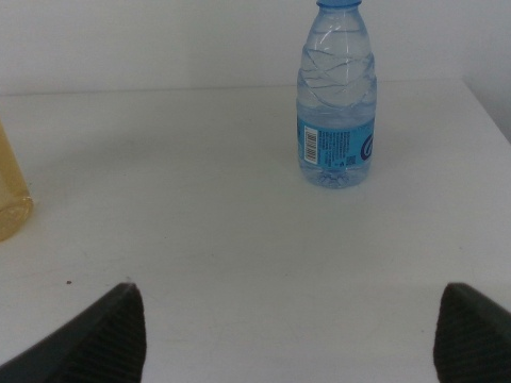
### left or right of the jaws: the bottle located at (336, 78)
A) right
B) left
A) right

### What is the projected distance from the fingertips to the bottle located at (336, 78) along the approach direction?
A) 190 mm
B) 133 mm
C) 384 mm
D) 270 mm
D) 270 mm

